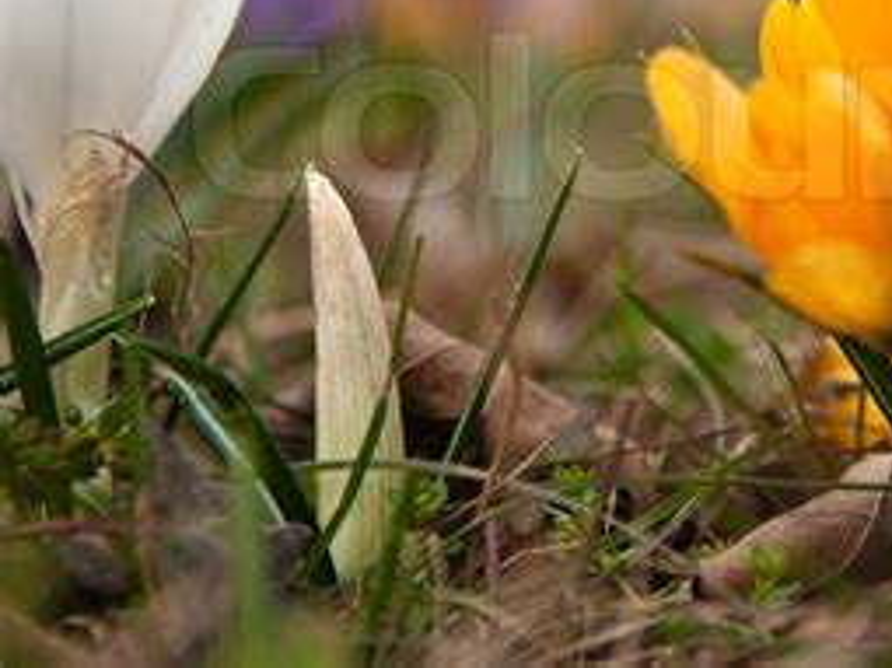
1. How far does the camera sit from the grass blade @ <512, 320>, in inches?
15.8
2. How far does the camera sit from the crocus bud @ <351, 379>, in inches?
15.5
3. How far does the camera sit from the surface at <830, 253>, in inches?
14.3
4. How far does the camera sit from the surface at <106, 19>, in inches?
15.8
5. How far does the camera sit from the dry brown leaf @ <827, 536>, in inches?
15.5
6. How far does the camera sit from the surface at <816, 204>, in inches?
14.4
